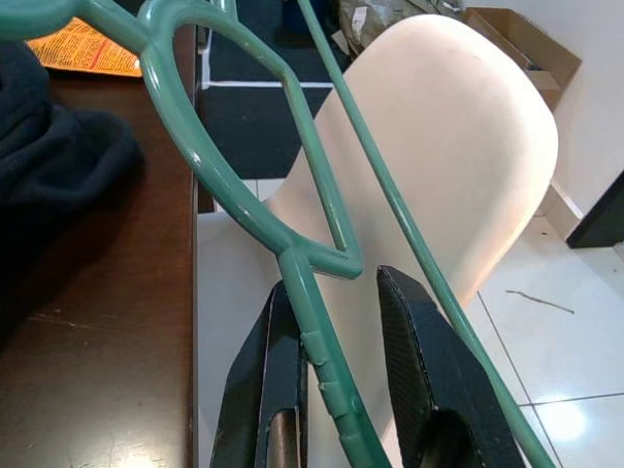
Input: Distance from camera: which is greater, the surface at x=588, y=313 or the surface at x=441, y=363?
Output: the surface at x=588, y=313
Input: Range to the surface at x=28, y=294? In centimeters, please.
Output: 20.8 cm
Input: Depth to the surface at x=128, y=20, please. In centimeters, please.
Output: 8.0 cm
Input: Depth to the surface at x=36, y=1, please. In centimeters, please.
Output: 6.6 cm
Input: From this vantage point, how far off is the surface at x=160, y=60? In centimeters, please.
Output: 8.1 cm
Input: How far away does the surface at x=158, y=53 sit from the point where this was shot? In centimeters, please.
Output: 8.2 cm
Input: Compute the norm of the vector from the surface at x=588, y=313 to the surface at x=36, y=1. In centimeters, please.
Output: 133.8 cm
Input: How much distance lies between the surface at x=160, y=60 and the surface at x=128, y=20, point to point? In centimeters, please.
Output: 1.0 cm
